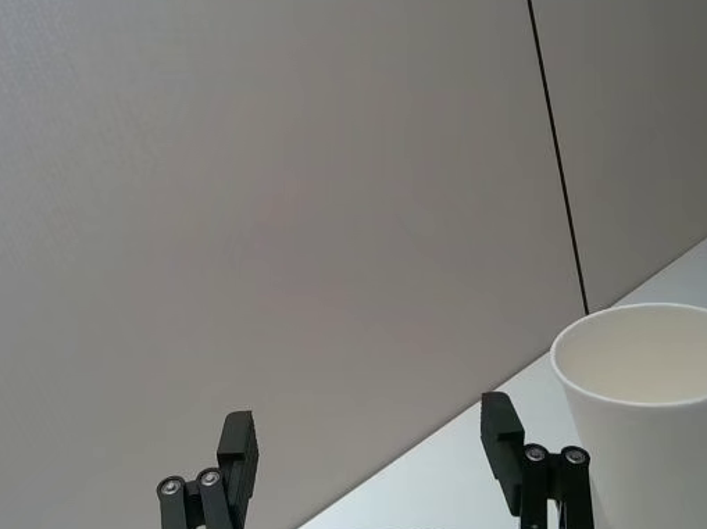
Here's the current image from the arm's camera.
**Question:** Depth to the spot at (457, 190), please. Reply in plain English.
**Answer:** Along the camera's viewing axis, the spot at (457, 190) is 39.4cm out.

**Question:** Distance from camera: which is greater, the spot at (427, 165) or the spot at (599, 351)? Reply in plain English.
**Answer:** Ranking the spot at (427, 165) and the spot at (599, 351) by depth, the farther comes out as the spot at (427, 165).

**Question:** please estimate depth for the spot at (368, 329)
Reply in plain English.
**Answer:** From the lens, the spot at (368, 329) is about 37.4cm away.

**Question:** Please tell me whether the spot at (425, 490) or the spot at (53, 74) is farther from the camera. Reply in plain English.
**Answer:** Between the spot at (425, 490) and the spot at (53, 74), the one lying at greater depth is the spot at (425, 490).

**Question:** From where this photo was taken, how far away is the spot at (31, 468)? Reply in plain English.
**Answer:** The scene depth at the spot at (31, 468) is 28.0cm.

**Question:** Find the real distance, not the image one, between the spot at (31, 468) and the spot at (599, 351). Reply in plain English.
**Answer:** The spot at (31, 468) and the spot at (599, 351) are 30.3cm apart.

